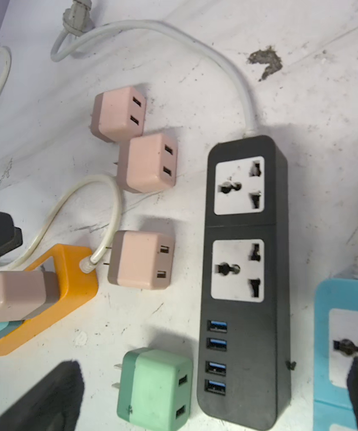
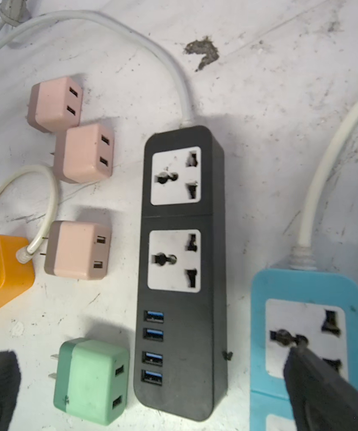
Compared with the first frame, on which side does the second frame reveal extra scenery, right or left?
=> right
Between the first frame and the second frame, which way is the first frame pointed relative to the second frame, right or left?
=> left
